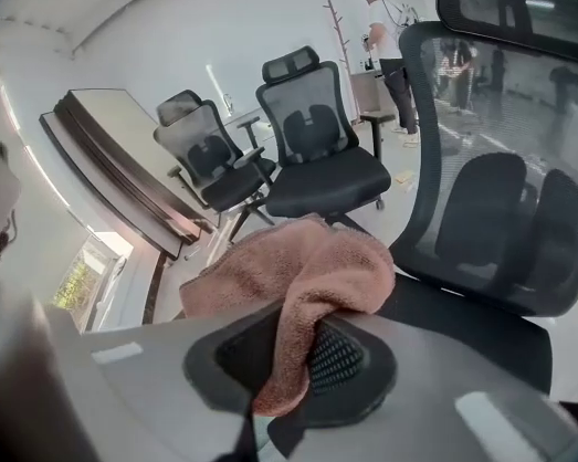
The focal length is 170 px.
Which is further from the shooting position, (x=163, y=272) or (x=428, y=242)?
(x=163, y=272)

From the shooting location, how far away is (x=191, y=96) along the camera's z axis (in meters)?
0.963

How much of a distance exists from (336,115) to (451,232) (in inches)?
34.66

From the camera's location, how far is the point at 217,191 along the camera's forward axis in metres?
1.113

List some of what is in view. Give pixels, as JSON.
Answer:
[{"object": "long desk", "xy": [127, 177]}]

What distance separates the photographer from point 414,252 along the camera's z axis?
1.065 feet

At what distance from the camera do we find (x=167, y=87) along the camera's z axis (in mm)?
1292

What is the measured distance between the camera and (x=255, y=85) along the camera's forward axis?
155.5 cm

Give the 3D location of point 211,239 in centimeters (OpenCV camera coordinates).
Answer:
(-74.2, 8.5, 153.8)

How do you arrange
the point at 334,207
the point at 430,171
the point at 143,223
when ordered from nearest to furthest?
the point at 430,171 → the point at 334,207 → the point at 143,223

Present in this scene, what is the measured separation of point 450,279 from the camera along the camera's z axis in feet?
0.901

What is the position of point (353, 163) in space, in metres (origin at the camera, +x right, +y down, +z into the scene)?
(0.298, -0.316, 0.706)

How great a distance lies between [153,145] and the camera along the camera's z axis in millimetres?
1214

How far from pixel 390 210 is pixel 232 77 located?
7.088 ft

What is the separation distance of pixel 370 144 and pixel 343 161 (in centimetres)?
129.6

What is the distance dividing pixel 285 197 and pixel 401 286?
516mm

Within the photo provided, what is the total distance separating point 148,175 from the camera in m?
1.113

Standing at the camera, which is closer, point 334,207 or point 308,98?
point 334,207
